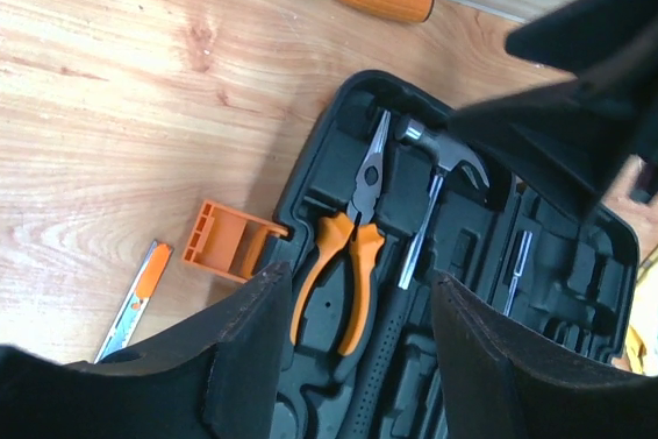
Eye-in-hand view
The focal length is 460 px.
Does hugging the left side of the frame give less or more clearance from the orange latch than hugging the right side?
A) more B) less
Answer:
B) less
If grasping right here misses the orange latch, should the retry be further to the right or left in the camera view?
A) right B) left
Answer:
B) left
